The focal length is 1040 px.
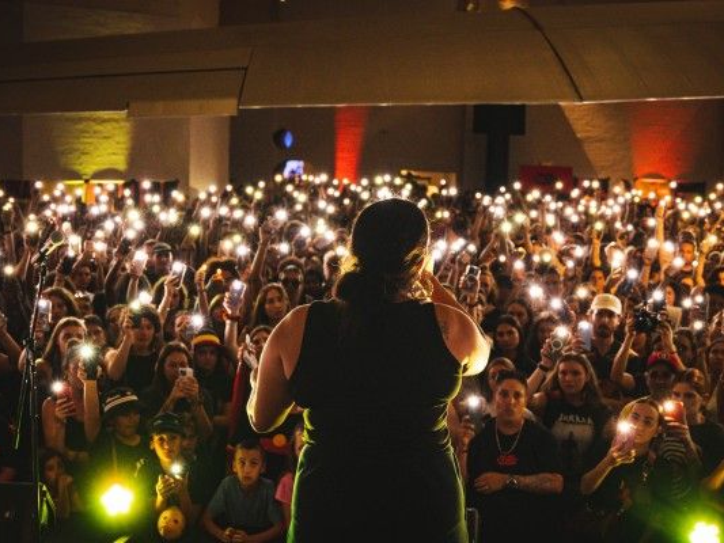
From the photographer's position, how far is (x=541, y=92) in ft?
12.1

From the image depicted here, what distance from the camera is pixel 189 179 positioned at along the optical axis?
90.3 feet

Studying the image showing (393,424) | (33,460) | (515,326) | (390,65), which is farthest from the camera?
(515,326)

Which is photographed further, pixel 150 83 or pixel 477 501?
pixel 477 501

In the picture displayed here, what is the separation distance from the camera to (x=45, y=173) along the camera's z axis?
79.5ft

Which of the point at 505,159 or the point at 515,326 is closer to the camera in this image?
the point at 515,326

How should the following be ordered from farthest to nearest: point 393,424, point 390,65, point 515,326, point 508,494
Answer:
point 515,326
point 508,494
point 390,65
point 393,424

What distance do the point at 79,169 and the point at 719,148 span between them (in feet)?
61.5

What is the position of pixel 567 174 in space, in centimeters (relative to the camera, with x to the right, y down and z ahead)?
(636, -301, 3231)

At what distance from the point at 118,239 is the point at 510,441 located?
8.50m

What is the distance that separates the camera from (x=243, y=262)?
10.7 meters

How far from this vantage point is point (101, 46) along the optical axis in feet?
17.2

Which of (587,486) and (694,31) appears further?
(587,486)

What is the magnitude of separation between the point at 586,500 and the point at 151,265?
22.2 feet

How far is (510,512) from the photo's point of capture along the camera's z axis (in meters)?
5.32

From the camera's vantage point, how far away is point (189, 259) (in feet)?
40.5

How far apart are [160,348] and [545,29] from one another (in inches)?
177

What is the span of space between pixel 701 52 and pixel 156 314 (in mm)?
4977

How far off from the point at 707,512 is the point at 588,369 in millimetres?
1424

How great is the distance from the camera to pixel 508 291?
1042cm

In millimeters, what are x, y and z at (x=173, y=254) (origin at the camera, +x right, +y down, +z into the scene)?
(-2280, -205, 12632)

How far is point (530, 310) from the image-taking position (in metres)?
9.13

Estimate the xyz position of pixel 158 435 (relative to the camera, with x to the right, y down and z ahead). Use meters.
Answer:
(-1.11, 0.89, 5.69)
